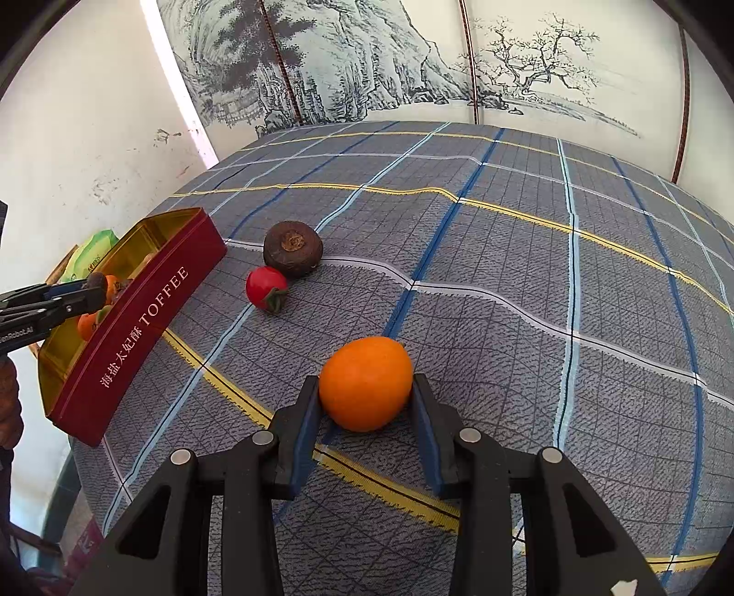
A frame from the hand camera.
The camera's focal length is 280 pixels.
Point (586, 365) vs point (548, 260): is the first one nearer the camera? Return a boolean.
True
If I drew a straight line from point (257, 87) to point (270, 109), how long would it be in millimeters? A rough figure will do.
92
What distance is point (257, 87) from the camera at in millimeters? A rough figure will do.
607
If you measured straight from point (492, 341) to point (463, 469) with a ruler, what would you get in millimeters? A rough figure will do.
82
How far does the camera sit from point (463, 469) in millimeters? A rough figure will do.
67
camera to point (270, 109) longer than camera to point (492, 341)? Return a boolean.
True
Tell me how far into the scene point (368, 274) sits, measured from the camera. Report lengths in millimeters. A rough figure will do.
181
